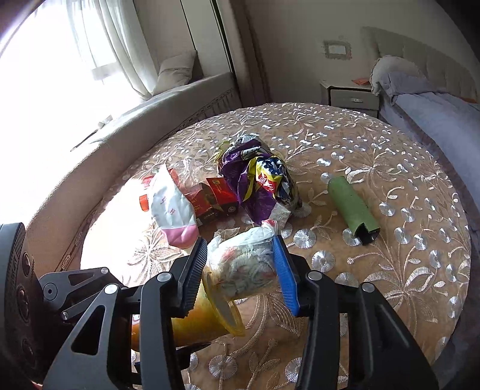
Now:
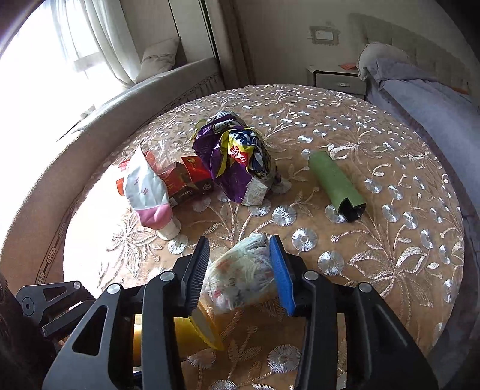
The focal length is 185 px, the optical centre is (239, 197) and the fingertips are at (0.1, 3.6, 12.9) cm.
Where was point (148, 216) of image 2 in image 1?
[175, 236]
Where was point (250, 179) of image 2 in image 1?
[275, 204]
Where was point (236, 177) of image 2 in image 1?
[261, 202]
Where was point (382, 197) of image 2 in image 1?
[395, 220]
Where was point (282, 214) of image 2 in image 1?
[303, 237]
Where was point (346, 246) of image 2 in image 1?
[360, 268]
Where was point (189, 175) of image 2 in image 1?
[214, 196]
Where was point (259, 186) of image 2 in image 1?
[282, 210]
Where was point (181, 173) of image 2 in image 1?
[206, 194]
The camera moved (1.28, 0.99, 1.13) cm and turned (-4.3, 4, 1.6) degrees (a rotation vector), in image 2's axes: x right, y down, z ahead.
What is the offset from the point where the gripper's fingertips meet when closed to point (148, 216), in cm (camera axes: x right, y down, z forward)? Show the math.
In image 1: (175, 236)
Lens distortion: too large to triangulate
Estimated depth: about 17.1 cm
Right of the camera: about -9.2 cm
Down from the camera: about 2.0 cm
From the fingertips = (right, down, depth) - fingertips = (-9.2, 2.0, 17.1) - (0.1, 3.6, 12.9) = (-9.3, -1.6, 4.2) cm
Between the fingers? no
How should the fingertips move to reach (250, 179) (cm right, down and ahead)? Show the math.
In image 1: (275, 204)
Lens distortion: small
Without the rotation = (275, 204) rotated by (4.3, -4, -1.6) degrees = (262, 189)
Shift in x = 262 - 250 = 12 px
Pixels from centre = 262 - 239 = 23 px
Depth = (focal length * move right - pixels from centre * move ahead) / shift = (185 * 1.28 - 23 * 1.13) / 12 = (236.8 - 25.99) / 12 = 210.81 / 12 = 17.6 cm
Right of the camera = (x - centre x) * depth / focal length = (250 - 239) * 17.6 / 185 = 1.0 cm
Down from the camera = (y - centre y) * depth / focal length = (179 - 197) * 17.6 / 185 = -1.7 cm
From the fingertips = (right, down, depth) - fingertips = (1.0, -1.7, 17.6) - (0.1, 3.6, 12.9) = (0.9, -5.3, 4.7) cm
Between the fingers? no
